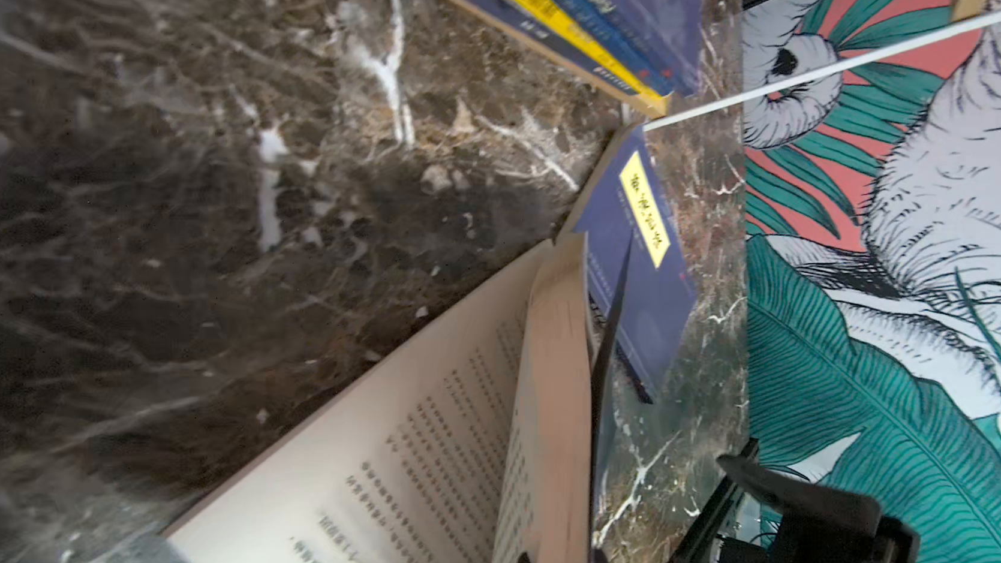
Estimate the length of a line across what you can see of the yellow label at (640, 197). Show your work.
Actual size ≈ 8.8 cm
Edge pixels: (627, 161), (662, 258)
Size in pixels = √((662 − 627)² + (258 − 161)²) = 103 px
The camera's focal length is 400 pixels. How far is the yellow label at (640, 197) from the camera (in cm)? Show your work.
Distance = focal length × actual size / size in pixels = 400 × 8.8 / 103 = 34.2 cm
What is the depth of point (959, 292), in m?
0.58
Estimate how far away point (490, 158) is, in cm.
21.8
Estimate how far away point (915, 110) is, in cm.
58.2
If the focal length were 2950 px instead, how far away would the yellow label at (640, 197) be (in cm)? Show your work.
Distance = focal length × actual size / size in pixels = 2950 × 8.8 / 103 = 252.0 cm
